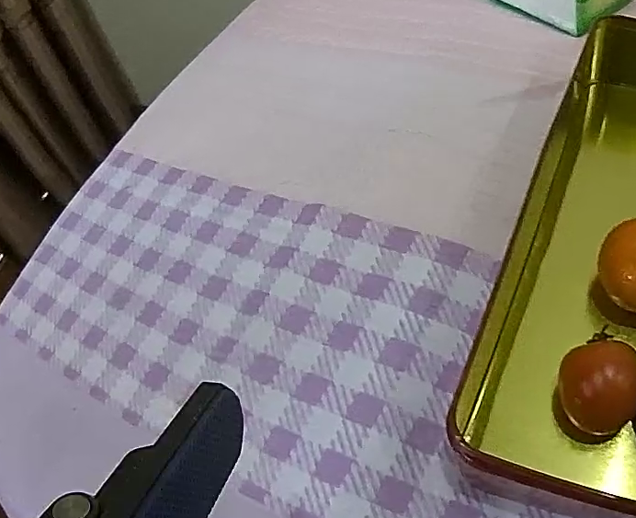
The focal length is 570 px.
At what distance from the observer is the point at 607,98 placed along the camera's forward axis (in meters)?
0.272

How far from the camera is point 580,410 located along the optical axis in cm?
17.5

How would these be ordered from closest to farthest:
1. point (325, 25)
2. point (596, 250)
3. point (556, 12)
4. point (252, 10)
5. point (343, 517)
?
1. point (343, 517)
2. point (596, 250)
3. point (556, 12)
4. point (325, 25)
5. point (252, 10)

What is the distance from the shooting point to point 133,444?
24.1 centimetres

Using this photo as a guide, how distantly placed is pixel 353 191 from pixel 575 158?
11.3cm

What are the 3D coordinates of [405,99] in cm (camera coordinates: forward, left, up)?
(31.4, -4.9, 9.1)

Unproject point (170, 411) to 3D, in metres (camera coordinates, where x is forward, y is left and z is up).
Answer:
(0.245, 0.069, -0.068)

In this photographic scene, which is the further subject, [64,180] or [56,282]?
[64,180]

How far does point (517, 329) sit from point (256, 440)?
0.116m

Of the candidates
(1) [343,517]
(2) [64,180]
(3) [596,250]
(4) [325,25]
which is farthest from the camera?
(2) [64,180]

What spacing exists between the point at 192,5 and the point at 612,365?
0.838 metres

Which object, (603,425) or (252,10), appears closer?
(603,425)

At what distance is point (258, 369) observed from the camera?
244 millimetres

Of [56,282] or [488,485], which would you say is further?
[56,282]

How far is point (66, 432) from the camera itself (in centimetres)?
25.5

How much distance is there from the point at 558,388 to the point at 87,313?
238 millimetres

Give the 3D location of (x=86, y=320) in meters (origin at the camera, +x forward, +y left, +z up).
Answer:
(0.290, 0.127, -0.034)

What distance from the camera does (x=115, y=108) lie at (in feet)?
3.601

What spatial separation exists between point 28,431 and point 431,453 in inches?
8.17

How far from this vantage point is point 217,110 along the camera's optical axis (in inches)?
14.06

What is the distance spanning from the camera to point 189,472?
9.4 cm

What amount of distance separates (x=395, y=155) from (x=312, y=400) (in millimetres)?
135

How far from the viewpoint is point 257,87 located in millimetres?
359
